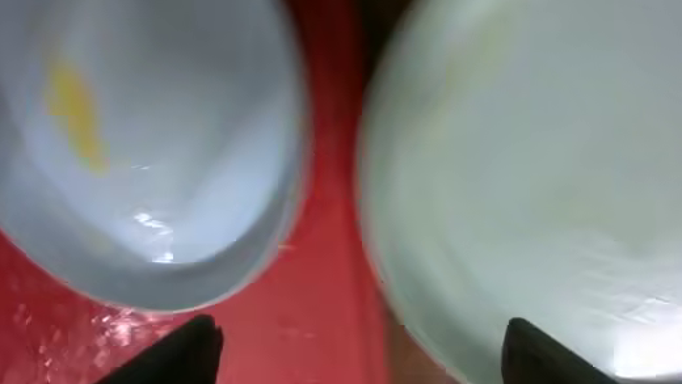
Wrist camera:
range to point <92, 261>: 0.230m
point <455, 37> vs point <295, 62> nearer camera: Point <455, 37>
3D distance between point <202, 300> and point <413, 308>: 0.110m
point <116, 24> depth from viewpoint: 0.198m
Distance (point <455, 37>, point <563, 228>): 0.080m
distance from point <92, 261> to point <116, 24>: 0.122m
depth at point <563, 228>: 0.153m
